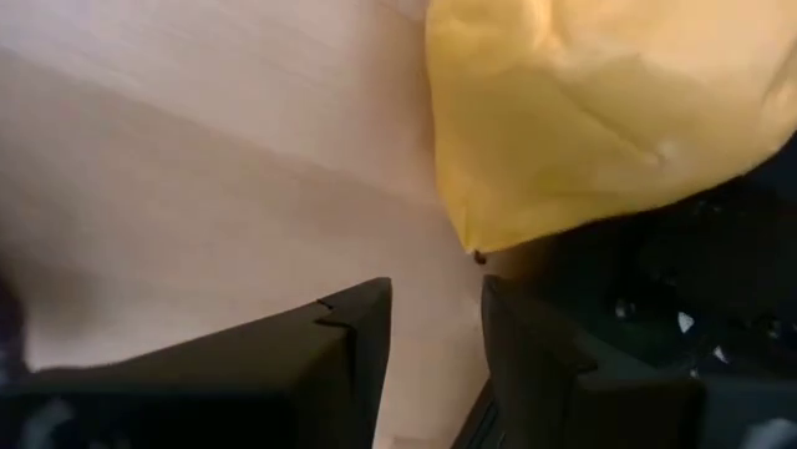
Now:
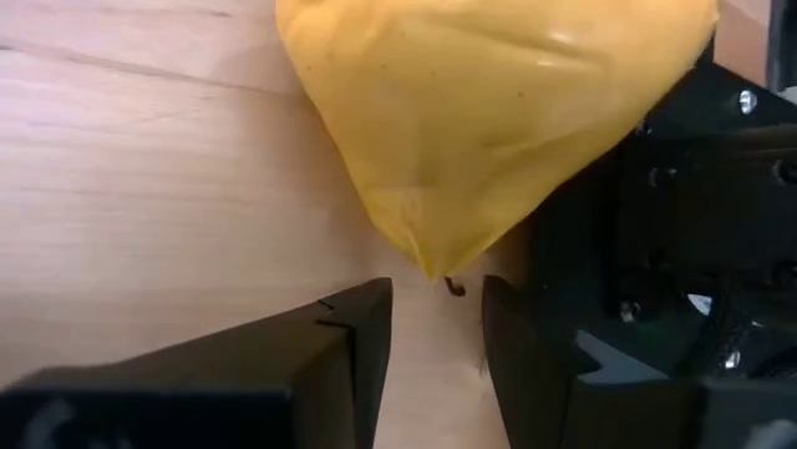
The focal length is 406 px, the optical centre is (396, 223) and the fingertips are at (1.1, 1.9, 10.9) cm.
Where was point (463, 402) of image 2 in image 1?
[456, 327]
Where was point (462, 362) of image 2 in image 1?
[465, 296]
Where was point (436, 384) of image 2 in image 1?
[440, 305]
